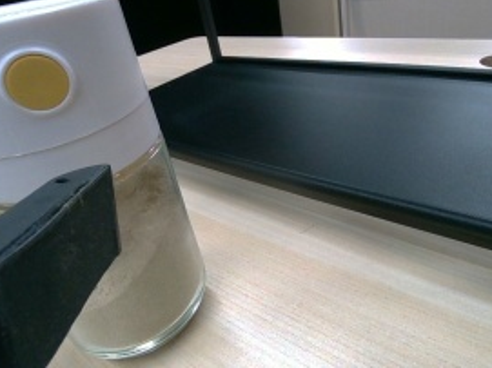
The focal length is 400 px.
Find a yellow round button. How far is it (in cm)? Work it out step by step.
Pixel: (37, 80)
Edge pixels: (37, 55), (37, 109)
Span in the image = 109 - 55 = 54 px
True span ~ 1.6 cm
Distance = focal length * true span / span in the image = 400 * 1.6 / 54 = 11.9 cm
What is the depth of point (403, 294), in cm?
17.6
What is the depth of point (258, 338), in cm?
16.9
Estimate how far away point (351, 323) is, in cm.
16.8
